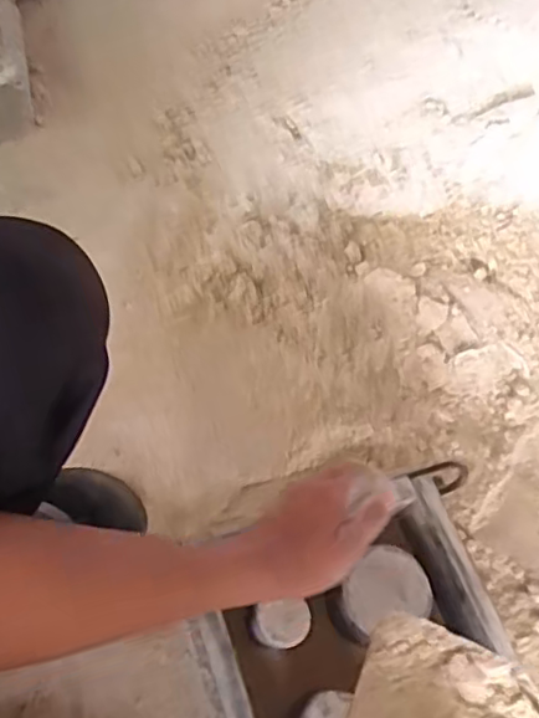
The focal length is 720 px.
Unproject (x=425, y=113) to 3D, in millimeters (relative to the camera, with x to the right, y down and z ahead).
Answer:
(181, -288, 838)

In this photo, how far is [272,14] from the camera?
1066 mm

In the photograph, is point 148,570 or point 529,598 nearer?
point 148,570

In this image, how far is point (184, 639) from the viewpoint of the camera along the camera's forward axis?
677 mm

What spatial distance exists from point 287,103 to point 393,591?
58.4 centimetres

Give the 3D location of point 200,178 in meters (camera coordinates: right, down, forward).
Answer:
(-0.089, -0.234, 0.908)

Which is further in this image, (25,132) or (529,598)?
(25,132)

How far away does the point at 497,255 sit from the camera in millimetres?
858

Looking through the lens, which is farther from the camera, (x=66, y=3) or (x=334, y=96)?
(x=66, y=3)

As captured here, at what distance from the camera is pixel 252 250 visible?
85.1 cm

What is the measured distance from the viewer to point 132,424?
0.761m

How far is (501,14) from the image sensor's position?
81.6 cm

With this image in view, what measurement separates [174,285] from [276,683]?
43.3 centimetres

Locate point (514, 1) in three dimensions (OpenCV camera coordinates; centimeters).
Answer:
(28.7, -41.9, 84.0)

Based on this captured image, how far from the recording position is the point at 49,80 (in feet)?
3.126

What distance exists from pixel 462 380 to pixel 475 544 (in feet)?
0.579

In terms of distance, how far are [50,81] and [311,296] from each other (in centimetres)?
48.5

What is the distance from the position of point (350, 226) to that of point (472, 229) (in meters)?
0.142

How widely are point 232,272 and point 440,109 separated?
306mm

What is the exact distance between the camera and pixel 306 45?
97.9 centimetres

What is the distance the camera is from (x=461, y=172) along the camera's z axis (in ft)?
2.810

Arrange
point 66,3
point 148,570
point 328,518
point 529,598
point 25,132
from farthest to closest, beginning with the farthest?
point 66,3 > point 25,132 > point 529,598 > point 328,518 > point 148,570

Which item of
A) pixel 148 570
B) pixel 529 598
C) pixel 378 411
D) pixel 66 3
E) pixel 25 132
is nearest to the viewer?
pixel 148 570
